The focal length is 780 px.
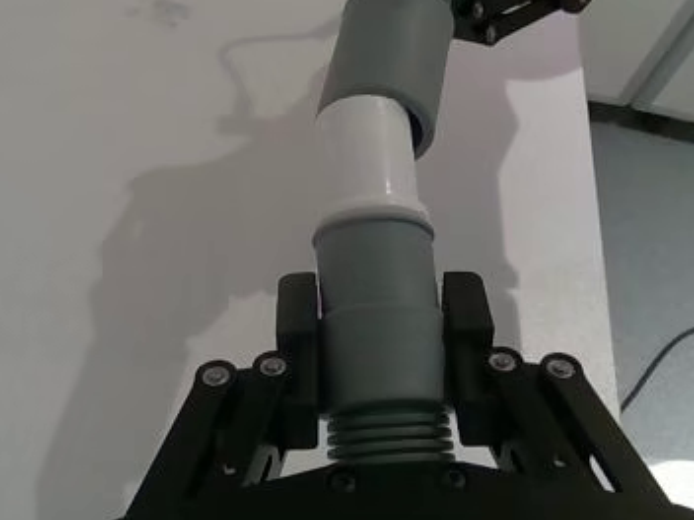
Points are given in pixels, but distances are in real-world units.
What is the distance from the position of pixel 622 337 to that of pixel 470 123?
3.516ft

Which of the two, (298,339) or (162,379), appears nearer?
(298,339)

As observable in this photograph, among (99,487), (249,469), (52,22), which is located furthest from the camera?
(52,22)

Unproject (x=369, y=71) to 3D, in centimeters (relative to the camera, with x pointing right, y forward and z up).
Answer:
(0.6, 19.1, 4.7)

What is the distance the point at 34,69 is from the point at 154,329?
0.13m

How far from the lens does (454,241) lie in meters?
0.35

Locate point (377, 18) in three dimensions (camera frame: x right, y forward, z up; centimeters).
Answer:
(0.8, 20.3, 6.4)

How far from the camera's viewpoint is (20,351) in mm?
249

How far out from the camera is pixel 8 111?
0.992ft

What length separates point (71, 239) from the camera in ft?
0.92

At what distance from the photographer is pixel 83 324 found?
26.2cm

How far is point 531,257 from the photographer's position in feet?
1.17

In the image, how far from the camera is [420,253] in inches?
6.92

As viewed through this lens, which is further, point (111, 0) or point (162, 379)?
point (111, 0)

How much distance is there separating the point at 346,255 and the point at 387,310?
1.7cm

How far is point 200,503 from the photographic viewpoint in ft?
0.41

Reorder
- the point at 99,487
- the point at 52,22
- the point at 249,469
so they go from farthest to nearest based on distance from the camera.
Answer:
the point at 52,22, the point at 99,487, the point at 249,469

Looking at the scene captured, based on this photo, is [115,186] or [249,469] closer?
[249,469]

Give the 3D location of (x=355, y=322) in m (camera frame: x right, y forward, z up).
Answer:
(0.002, 0.167, -0.013)

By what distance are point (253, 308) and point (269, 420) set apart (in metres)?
0.14

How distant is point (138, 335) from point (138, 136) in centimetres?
9.3

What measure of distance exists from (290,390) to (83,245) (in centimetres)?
15.0

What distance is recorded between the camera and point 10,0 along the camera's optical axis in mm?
338
